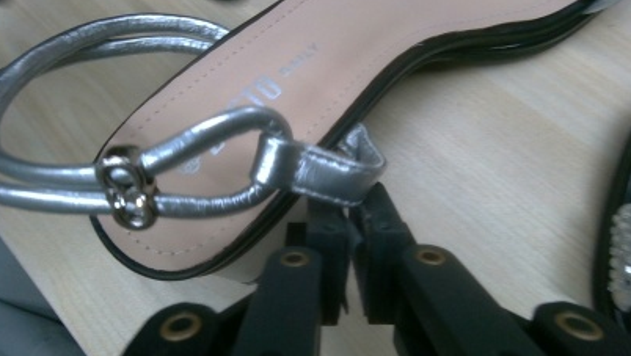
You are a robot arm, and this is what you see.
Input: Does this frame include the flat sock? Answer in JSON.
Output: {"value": false}
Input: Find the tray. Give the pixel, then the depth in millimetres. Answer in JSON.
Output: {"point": null, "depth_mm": null}
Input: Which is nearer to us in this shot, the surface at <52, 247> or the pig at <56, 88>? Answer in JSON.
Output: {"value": null}
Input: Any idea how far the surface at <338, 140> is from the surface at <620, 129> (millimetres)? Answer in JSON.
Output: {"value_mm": 109}
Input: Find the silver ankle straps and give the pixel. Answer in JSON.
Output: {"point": [80, 187]}
